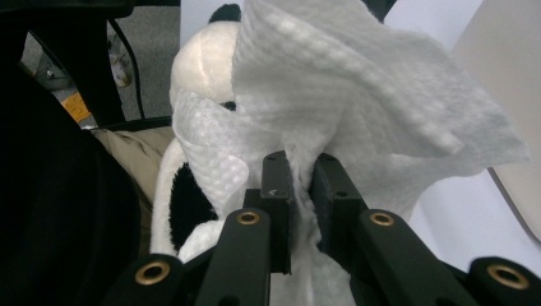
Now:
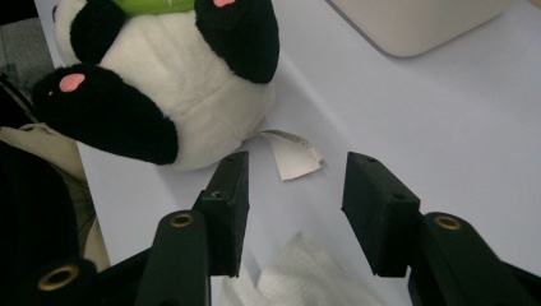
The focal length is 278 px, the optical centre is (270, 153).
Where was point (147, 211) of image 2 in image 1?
out of view
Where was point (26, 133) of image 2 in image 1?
[125, 144]
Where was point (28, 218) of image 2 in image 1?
[102, 243]
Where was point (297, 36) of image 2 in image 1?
hidden
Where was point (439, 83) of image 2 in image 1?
out of view
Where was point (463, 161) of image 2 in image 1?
out of view
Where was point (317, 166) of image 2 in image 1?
out of view
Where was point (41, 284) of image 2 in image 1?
on the gripper
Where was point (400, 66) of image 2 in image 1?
out of view
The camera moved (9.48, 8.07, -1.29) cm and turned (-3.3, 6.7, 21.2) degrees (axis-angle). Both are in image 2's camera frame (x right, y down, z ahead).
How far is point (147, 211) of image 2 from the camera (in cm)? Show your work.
Match in image 1: out of view, so can't triangulate
Estimated depth ≈ 23.6 cm
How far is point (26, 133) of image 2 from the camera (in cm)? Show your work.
Match in image 1: (125, 144)
Lens distortion: small
Corrected for the turn = (125, 144) rotated by (3.3, -6.7, -21.2) degrees = (86, 190)
Disparity in x = 86 - 26 = 60 px
Pixels from centre = 86 - 270 = -184 px
Depth = (focal length · move right - pixels from centre · move ahead) / disparity = (278 · 9.48 - (-184) · (-1.29)) / 60 = (2635.44 - 237.36) / 60 = 2398.08 / 60 = 40.0 cm
